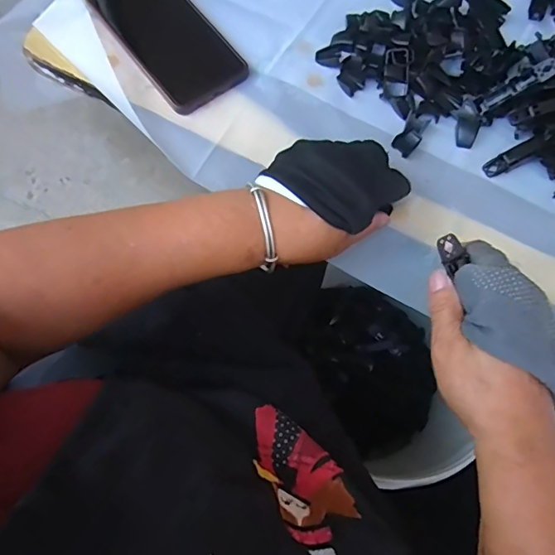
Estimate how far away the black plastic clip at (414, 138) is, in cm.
42.6
